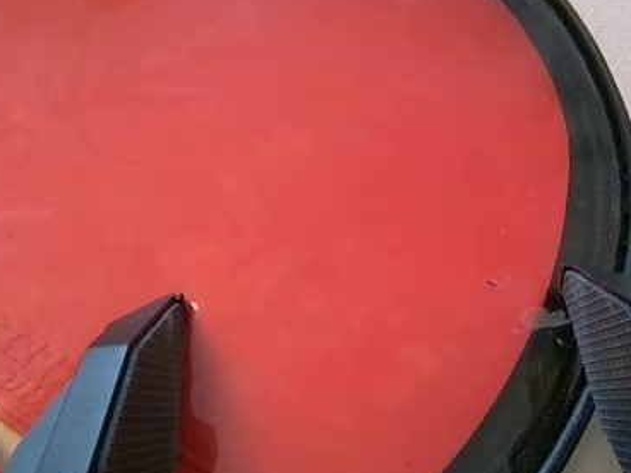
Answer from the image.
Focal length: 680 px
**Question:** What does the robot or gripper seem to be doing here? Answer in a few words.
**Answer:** Unclear, perhaps reaching toward a surface

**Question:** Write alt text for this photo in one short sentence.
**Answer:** Two dark, ridged gripper fingers close to a smooth red surface with a curved black rim.

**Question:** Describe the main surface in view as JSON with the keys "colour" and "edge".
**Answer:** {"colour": "red", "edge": "curved black rim"}

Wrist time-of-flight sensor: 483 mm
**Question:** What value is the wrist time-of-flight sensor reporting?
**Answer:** 483 mm

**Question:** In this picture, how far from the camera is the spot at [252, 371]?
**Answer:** 127 millimetres.

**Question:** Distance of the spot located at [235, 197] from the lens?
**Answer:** 142 millimetres.

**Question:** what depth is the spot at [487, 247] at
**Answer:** 137 millimetres.

